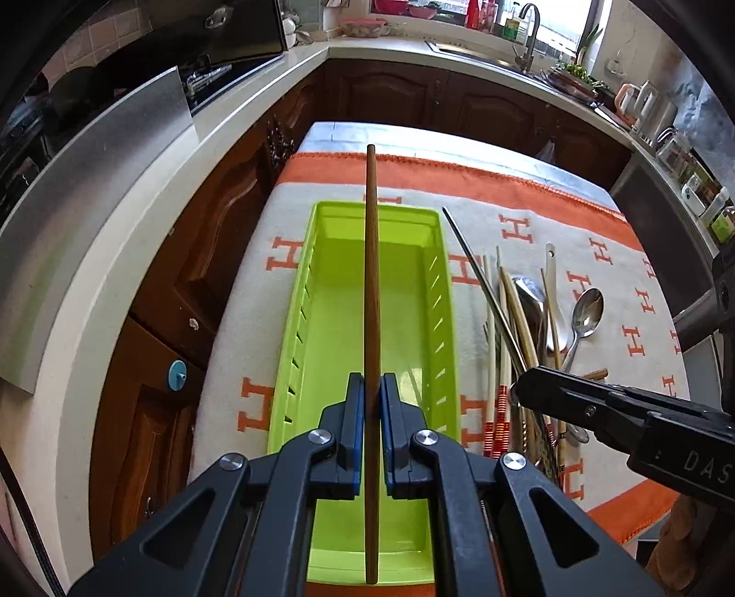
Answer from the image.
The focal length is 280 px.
Operator: distance from camera to pixel (445, 328)?
[a] 20.4 centimeters [b] 11.0 centimeters
Robot: a
Operator: Tell me how far it is between pixel (445, 328) and pixel (183, 279).
[a] 14.4 centimeters [b] 111.8 centimeters [c] 56.4 centimeters [d] 28.5 centimeters
Robot: d
Operator: Would you say pixel (524, 414) or pixel (312, 195) is farther from the camera?
[a] pixel (524, 414) [b] pixel (312, 195)
Robot: b
Operator: Tell me which of pixel (274, 225) and pixel (427, 362) is more distant from the lens.
[a] pixel (427, 362) [b] pixel (274, 225)
Robot: b
Operator: What depth does the camera see pixel (183, 279) at?
[a] 27.8 centimeters [b] 80.2 centimeters [c] 136.1 centimeters [d] 47.2 centimeters
Robot: a
